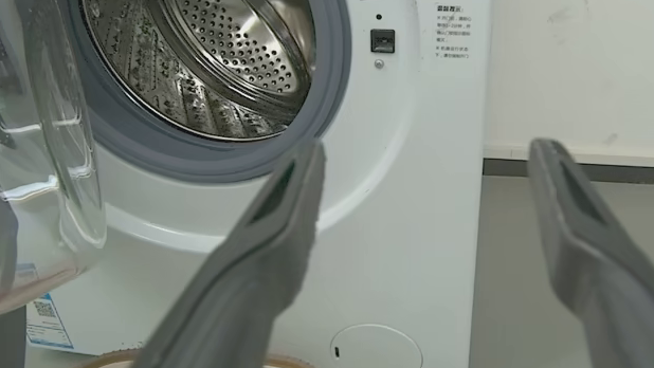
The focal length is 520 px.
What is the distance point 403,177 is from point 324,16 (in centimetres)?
17.1

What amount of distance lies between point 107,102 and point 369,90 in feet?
1.02

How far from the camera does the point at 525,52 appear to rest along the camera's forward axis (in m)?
0.98

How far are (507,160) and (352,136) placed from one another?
0.69m

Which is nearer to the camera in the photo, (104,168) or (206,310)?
(206,310)

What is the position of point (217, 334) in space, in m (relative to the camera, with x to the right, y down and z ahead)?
(-0.015, 0.021, 0.080)

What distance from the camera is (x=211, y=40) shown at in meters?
0.90

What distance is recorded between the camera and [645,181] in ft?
3.44

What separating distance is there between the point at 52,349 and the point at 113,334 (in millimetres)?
148

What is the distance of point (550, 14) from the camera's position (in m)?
0.93

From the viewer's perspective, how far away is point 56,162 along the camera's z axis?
353mm

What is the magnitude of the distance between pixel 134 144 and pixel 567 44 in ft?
2.58

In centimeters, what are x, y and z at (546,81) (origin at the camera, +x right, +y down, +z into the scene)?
(44.2, -20.5, 100.4)

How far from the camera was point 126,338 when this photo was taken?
0.76 metres

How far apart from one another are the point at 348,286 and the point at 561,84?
0.67m

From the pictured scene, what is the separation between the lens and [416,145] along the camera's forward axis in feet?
1.62

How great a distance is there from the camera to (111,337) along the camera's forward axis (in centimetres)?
76.7

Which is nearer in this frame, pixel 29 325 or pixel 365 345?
pixel 365 345

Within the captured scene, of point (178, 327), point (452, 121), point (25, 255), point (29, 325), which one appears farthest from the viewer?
point (29, 325)

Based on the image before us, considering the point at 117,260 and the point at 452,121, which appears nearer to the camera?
the point at 452,121

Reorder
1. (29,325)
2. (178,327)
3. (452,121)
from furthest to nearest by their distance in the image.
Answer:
(29,325), (452,121), (178,327)

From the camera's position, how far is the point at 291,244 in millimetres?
96

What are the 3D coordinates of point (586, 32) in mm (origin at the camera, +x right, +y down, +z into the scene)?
(495, -290, 928)
